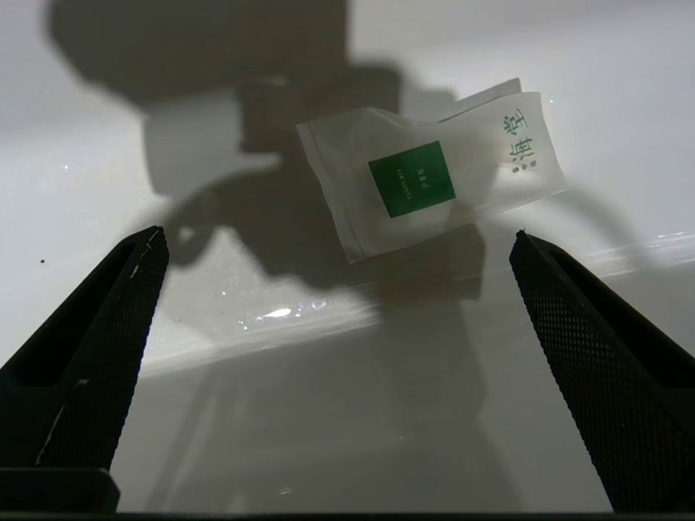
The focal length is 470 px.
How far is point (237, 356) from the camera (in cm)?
22.7
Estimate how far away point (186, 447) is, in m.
0.204
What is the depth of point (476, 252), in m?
0.219
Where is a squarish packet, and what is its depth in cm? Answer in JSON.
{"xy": [431, 177], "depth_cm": 18.6}
